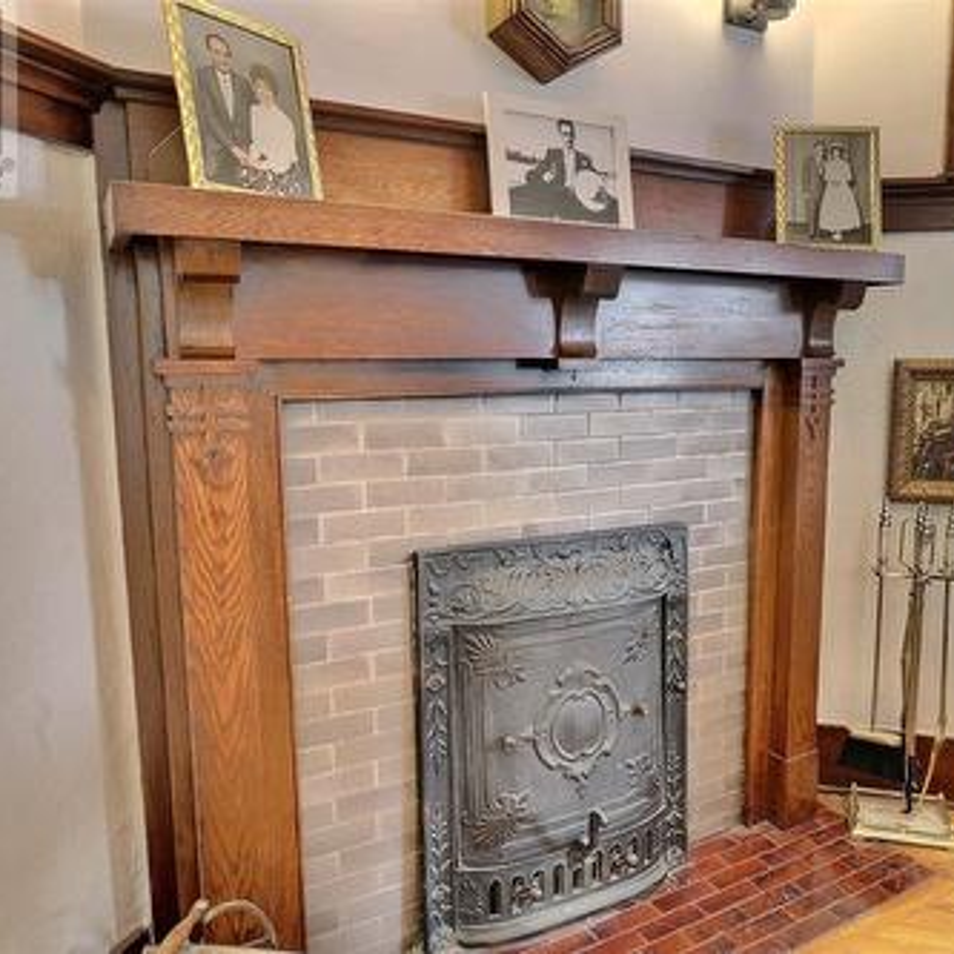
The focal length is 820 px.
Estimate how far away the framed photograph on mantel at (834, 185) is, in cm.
201.8
